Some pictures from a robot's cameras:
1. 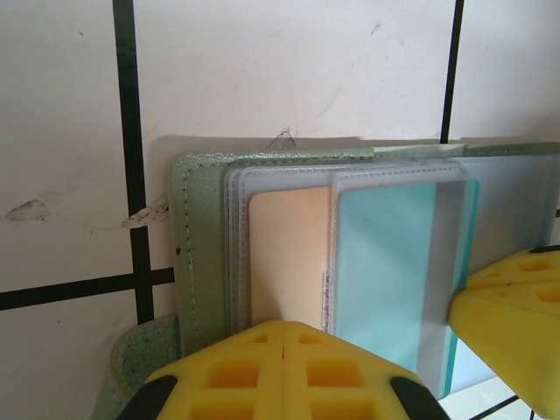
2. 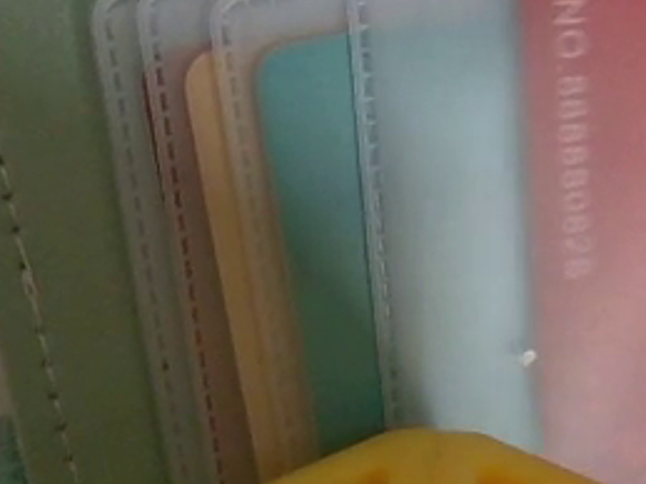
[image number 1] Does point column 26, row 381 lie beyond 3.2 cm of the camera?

yes

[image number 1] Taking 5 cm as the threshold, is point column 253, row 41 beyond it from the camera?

yes

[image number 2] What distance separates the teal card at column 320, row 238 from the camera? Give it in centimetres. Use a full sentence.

The z-distance from the camera to the teal card at column 320, row 238 is 8.8 cm.

